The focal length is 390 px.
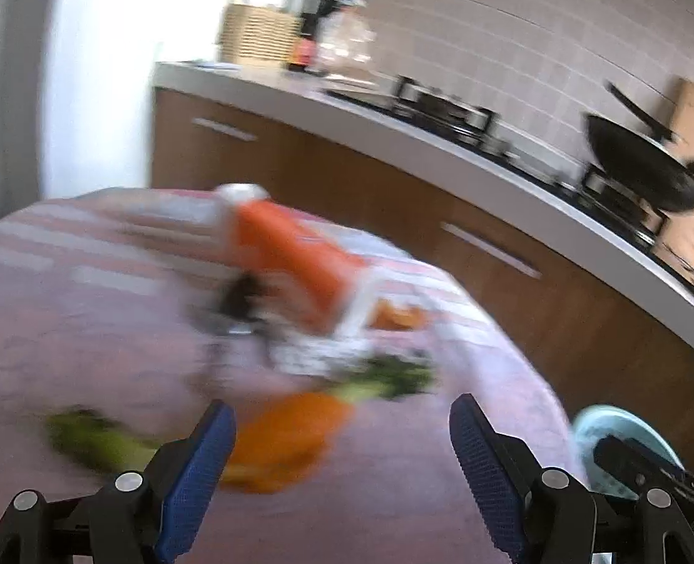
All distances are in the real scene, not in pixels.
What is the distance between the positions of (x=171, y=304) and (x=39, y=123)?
1.709 feet

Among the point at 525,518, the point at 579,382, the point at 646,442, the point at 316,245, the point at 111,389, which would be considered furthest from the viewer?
the point at 579,382

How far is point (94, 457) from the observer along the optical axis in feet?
0.458

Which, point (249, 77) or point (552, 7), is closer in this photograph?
point (249, 77)

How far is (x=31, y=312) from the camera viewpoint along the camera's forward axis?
200mm

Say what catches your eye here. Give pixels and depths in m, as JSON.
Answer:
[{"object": "pink-clothed table", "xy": [32, 331], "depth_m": 0.189}, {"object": "orange tube", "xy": [288, 262], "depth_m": 0.238}, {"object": "wok", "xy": [651, 168], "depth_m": 0.460}]

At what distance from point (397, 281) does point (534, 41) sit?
860mm

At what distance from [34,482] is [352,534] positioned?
17.0 cm

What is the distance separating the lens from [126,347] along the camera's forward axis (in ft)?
0.698

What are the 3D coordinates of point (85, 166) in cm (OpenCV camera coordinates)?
(-48.7, -22.5, 57.8)

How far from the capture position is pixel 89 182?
607mm

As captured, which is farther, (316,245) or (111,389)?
(316,245)

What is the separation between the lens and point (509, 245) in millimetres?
476

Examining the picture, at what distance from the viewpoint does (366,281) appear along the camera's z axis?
0.239 metres

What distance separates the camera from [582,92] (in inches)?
30.05

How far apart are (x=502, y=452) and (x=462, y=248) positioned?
45.2 centimetres

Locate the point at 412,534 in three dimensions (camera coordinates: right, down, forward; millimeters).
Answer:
(37, 139, 177)

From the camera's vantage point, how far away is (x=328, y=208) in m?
0.580
